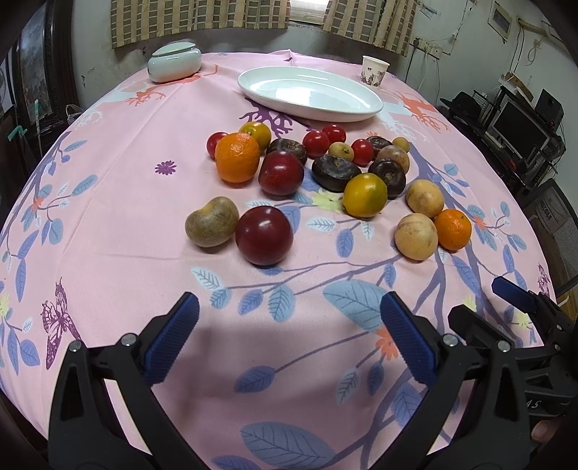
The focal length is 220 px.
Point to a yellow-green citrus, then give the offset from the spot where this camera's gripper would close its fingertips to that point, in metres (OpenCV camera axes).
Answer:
[365,195], offset (0.063, -0.062, 0.043)

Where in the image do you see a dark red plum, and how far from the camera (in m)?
(264, 235), 0.135 m

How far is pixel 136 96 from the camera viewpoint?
31.4 centimetres

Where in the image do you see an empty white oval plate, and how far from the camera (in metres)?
(309, 93), 0.354 metres

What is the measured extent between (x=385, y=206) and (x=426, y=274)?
3.19 inches

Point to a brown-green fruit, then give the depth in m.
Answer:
(212, 221), 0.137 m

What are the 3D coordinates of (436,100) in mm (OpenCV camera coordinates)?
(966, -841, 1026)

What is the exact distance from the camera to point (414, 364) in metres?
0.066

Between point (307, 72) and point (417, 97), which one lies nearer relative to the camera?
point (307, 72)

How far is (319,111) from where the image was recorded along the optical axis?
0.250 m

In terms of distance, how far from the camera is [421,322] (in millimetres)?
76

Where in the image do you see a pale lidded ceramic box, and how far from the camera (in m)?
[174, 62], 0.336 m

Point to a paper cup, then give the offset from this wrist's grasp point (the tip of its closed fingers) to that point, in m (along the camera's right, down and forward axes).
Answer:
(375, 71), offset (0.212, -0.422, 0.284)

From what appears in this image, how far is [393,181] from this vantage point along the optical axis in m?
0.205

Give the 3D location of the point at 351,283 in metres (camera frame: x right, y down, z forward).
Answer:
(0.044, 0.038, 0.148)

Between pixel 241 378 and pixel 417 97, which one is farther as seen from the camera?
pixel 417 97

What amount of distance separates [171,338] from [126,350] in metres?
0.022

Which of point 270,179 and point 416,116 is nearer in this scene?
point 270,179

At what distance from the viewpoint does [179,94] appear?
31.5 cm

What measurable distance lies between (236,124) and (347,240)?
0.211 metres

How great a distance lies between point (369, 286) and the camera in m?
0.147

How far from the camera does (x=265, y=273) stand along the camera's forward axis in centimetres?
15.1

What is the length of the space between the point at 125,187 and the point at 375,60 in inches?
24.15
